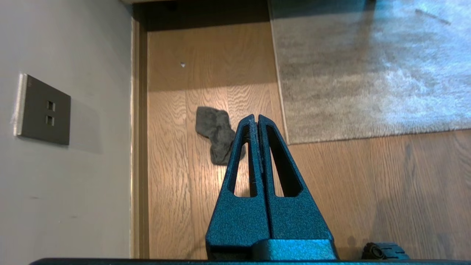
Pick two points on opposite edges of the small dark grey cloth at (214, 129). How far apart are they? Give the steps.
Actual size ≈ 15.2 cm
Edge pixels: (213, 163), (216, 109)
Size in pixels = √((216 − 213)² + (163 − 109)²) = 54 px
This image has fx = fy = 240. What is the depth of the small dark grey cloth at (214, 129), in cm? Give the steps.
Depth = focal length × actual size / size in pixels = 240 × 15.2 / 54 = 67.6 cm
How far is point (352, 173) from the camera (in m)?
0.674
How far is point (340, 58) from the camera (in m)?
0.731
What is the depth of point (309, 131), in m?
0.692
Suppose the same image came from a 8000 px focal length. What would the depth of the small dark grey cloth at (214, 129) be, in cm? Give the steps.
Depth = focal length × actual size / size in pixels = 8000 × 15.2 / 54 = 2251.9 cm
